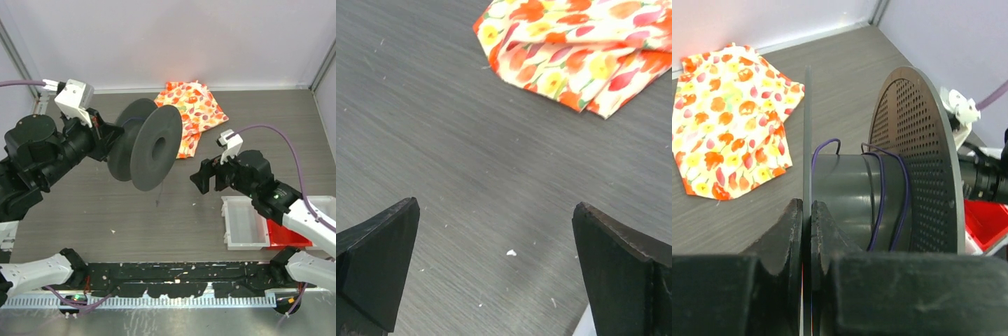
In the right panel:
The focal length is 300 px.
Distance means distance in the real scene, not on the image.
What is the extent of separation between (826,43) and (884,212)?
0.807 m

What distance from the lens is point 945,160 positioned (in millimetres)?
140

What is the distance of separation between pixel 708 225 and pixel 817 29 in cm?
65.1

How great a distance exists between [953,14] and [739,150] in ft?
2.145

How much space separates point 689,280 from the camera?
30mm

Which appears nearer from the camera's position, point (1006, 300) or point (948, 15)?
point (1006, 300)

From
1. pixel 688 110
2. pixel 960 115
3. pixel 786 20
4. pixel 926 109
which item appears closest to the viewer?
pixel 926 109

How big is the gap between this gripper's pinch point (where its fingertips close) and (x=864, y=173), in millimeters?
49

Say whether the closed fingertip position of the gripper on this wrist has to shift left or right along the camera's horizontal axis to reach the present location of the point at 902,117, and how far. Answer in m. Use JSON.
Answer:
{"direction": "right", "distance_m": 0.055}

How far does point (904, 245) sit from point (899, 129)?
0.236ft

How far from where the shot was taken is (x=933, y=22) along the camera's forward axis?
0.863 m

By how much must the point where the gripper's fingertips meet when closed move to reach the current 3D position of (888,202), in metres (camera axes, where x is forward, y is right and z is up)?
(0.027, 0.044, -0.001)

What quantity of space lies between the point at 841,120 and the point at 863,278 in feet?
2.407

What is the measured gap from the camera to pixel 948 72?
889 mm

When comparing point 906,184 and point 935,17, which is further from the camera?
point 935,17

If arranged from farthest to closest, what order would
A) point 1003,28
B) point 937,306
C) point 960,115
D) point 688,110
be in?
point 1003,28 → point 688,110 → point 960,115 → point 937,306

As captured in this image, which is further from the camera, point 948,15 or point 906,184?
point 948,15

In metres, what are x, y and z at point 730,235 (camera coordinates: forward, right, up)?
(0.546, -0.205, -0.126)

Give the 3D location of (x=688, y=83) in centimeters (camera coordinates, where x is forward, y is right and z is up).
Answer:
(65.6, -34.5, 19.2)

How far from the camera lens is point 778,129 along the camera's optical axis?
25.89 inches

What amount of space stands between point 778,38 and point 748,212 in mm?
510

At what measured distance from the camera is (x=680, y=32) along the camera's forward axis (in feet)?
2.072

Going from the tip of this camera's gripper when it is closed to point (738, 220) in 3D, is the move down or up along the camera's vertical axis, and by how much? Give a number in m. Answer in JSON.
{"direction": "down", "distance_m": 0.082}

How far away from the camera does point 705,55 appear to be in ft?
2.340

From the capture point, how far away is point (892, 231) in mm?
173

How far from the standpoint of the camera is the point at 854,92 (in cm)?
81.4

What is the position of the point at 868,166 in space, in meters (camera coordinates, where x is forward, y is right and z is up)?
(0.186, 0.017, 0.001)
